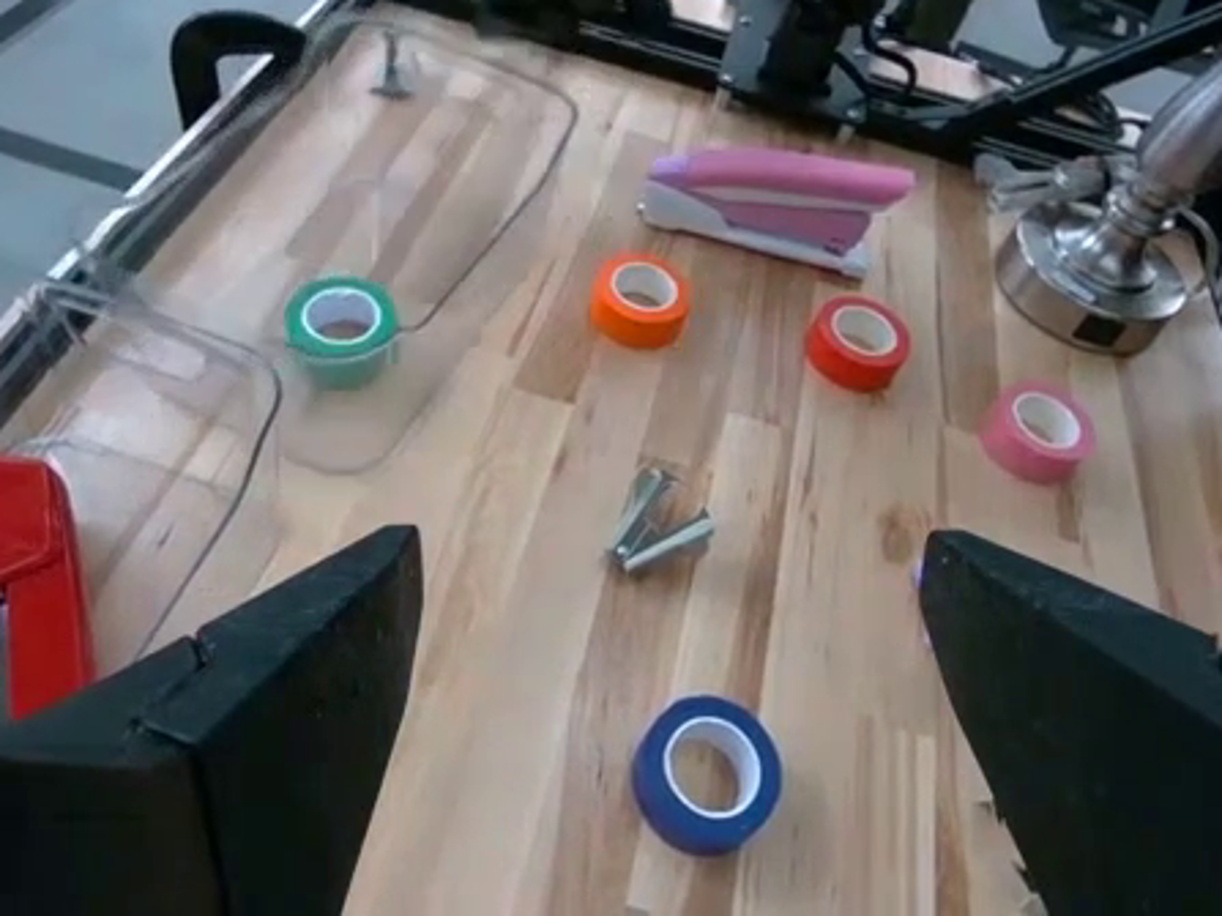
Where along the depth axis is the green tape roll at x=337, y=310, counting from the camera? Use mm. 497 mm
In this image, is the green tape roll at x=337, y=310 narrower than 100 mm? yes
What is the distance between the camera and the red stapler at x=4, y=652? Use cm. 34 cm
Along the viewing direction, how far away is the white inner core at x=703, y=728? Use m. 0.39 m
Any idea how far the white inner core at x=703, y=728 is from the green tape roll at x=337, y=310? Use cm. 30 cm
